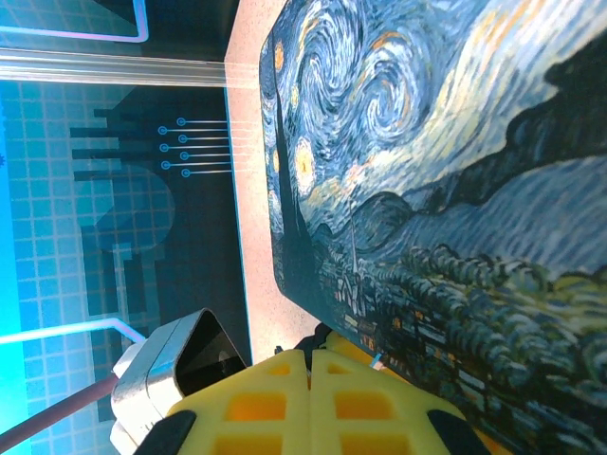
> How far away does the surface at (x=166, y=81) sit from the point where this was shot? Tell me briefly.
76.7 cm from the camera.
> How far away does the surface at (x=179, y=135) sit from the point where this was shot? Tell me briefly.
78.3 cm from the camera.
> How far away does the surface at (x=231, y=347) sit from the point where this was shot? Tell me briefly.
15.5 cm from the camera.
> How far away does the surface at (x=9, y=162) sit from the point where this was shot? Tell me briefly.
68.0 cm from the camera.
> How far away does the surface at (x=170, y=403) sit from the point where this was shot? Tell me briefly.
11.3 cm from the camera.
